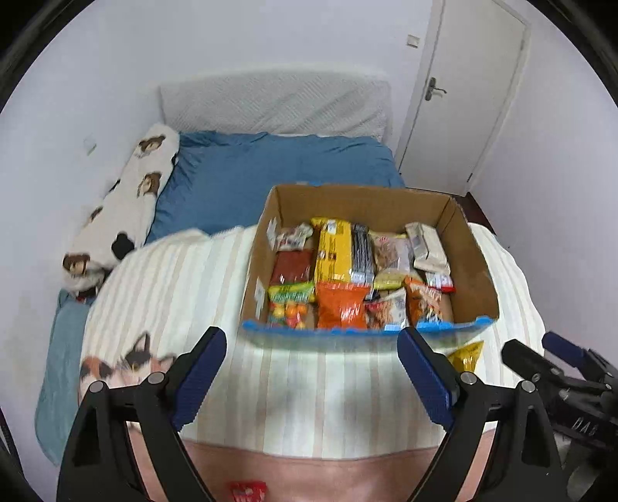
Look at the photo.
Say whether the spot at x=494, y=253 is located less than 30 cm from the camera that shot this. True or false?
False.
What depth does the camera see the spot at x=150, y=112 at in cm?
99.8
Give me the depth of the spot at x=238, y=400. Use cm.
27.6
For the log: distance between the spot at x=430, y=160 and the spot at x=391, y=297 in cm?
176.1
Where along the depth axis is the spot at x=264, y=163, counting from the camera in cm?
113.9
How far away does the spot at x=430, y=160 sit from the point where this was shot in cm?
162.3
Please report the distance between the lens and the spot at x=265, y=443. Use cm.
24.6
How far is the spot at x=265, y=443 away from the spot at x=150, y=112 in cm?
165.1
